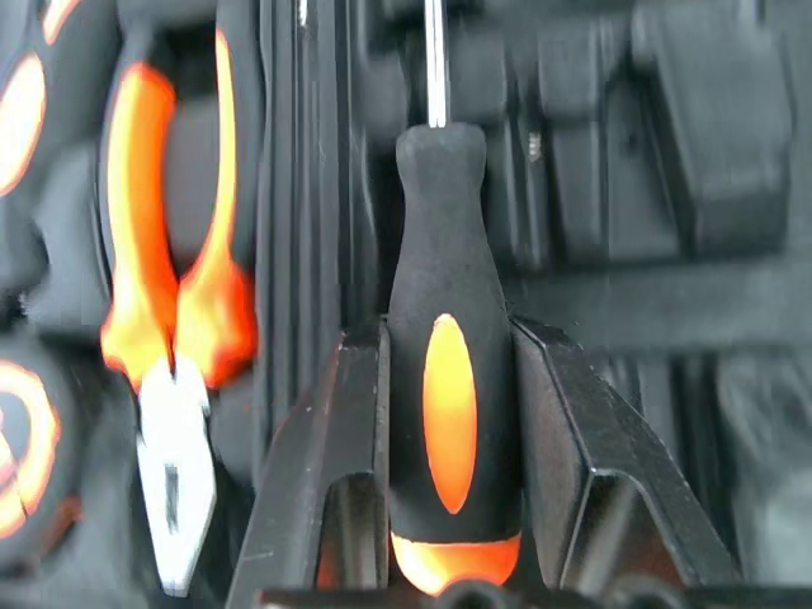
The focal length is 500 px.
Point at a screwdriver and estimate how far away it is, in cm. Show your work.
Location: (451, 379)
Edge pixels: (391, 298), (503, 294)
Span in pixels = √((503 - 391)² + (298 - 294)²) = 112 px
Actual span ≈ 1.9 cm
Distance = focal length × actual span / span in pixels = 500 × 1.9 / 112 = 8.5 cm
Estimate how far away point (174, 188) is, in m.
0.136
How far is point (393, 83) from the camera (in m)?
0.116
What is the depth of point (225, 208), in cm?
12.1
